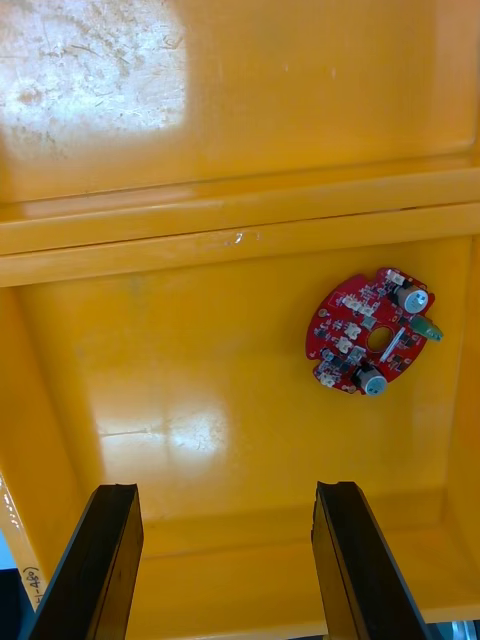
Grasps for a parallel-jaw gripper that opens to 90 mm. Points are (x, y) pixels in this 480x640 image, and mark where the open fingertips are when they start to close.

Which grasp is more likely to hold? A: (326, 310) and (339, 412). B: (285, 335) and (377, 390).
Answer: B

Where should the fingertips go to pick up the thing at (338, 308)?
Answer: [[328, 276], [430, 342]]

